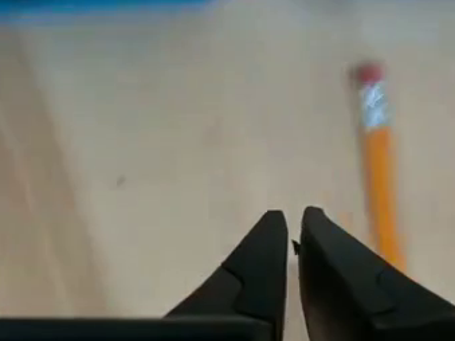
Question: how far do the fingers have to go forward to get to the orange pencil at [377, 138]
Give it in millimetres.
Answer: Approximately 43mm.

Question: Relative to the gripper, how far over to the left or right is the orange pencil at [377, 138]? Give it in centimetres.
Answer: 3.4cm to the right or so.

